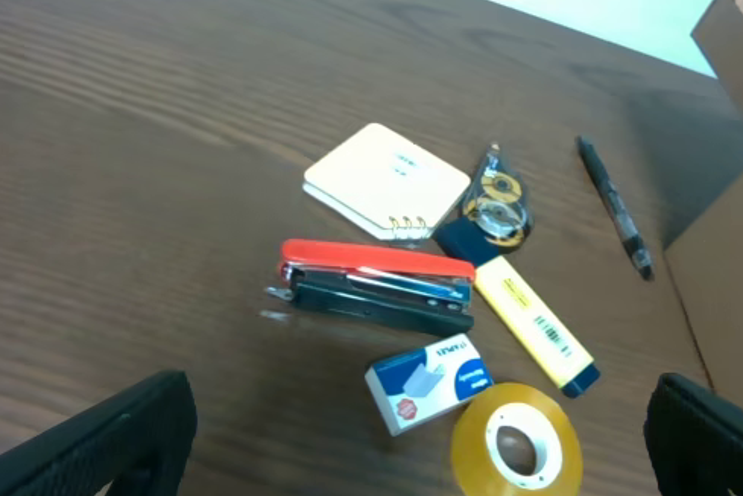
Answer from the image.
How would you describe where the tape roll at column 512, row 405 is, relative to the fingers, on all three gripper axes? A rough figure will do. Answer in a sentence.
Head 44mm to the right, 99mm down and 93mm forward.
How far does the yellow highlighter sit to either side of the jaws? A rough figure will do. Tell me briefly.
Estimate: 65mm to the right.
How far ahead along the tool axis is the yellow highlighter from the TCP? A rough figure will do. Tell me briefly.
Estimated 137mm.
